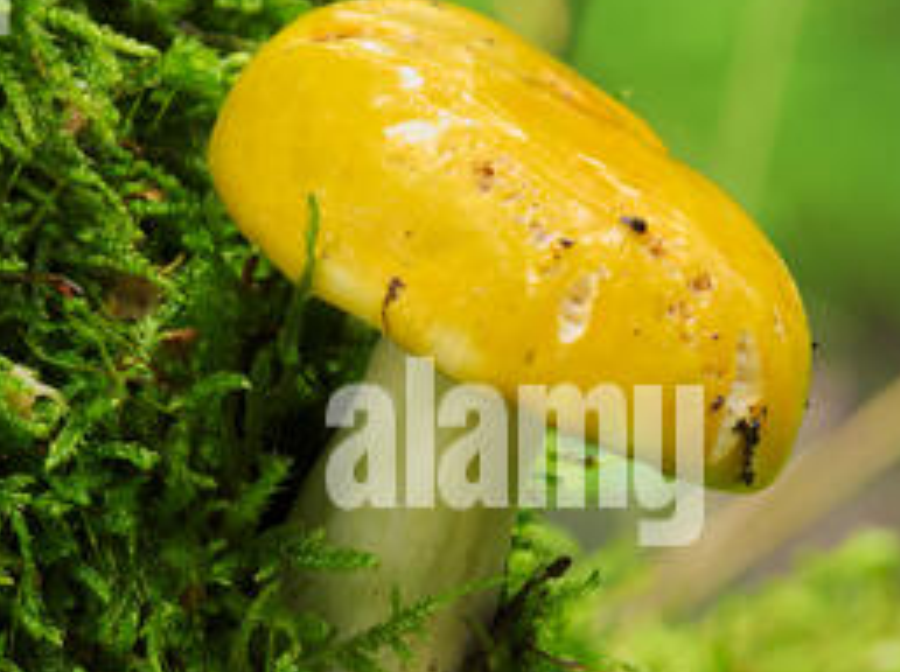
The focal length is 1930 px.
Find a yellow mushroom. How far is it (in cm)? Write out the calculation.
Position in the image: (499, 264)
Edge pixels: (302, 19), (730, 488)
Size in pixels = sqrt((730 - 302)**2 + (488 - 19)**2) = 635 px
Actual size ~ 5.8 cm
Distance from the camera = focal length * actual size / size in pixels = 1930 * 5.8 / 635 = 17.6 cm
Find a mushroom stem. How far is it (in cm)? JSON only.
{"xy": [407, 547], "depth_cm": 20.1}
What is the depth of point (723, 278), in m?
0.18
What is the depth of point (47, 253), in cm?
19.3
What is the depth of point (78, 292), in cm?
19.4
